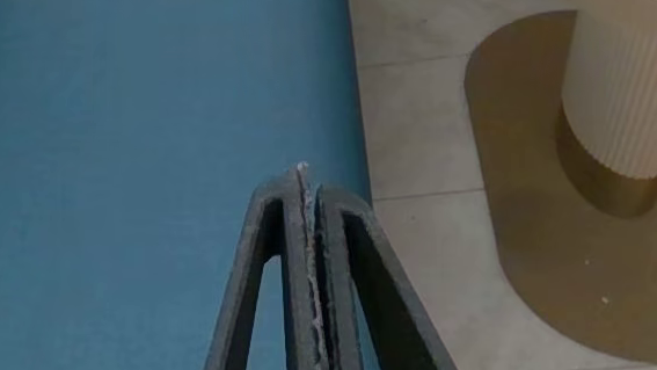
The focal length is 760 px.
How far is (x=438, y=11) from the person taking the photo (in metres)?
1.527

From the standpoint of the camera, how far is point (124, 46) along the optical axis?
889 mm

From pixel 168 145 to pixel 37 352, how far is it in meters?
0.252

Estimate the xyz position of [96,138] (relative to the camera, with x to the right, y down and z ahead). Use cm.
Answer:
(-25.3, -5.0, 79.8)

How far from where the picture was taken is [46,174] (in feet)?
2.538

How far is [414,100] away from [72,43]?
65.9 cm

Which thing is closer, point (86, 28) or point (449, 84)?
point (86, 28)

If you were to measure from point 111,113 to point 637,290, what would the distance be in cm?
76.0

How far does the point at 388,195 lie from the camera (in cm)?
125.2

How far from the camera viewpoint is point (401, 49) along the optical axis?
4.806ft

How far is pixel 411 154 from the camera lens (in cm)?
129.8

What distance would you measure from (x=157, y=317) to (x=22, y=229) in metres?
0.192

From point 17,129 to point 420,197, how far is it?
0.651 m

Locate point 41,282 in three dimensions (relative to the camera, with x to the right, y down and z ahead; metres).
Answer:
(-0.274, 0.092, 0.685)

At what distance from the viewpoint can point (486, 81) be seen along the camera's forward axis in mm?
1389

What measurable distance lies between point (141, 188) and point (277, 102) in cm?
16.9

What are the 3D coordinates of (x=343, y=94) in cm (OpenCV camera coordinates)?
(1.2, -9.5, 81.4)

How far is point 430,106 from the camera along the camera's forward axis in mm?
1366

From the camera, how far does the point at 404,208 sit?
1228 mm
